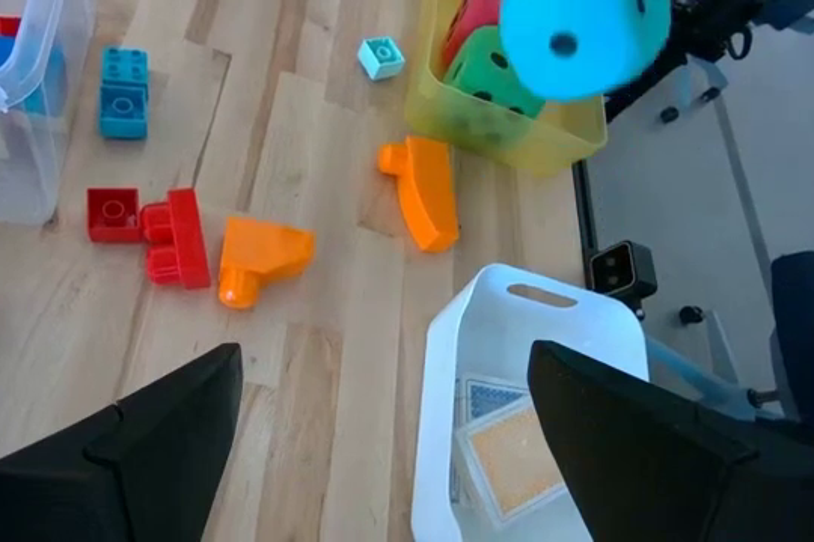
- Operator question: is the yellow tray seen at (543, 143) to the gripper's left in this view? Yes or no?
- No
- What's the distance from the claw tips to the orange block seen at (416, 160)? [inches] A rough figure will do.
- The orange block seen at (416, 160) lies roughly 13 inches from the fingertips.
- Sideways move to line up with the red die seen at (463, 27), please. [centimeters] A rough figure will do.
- The side-to-side move that centers the gripper on the red die seen at (463, 27) is 10 centimeters to the right.
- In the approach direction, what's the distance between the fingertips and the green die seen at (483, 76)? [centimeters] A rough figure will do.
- Along where the gripper points, the separation between its tips and the green die seen at (483, 76) is 35 centimeters.
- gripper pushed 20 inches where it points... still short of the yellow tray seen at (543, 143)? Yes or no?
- No
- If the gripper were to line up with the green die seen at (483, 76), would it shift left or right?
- To line up with the green die seen at (483, 76), the gripper must shift right.
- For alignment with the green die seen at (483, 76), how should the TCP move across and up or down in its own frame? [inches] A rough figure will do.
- To line the gripper up with the green die seen at (483, 76) in its own frame, it should move 4 inches to the right and 3 inches up.
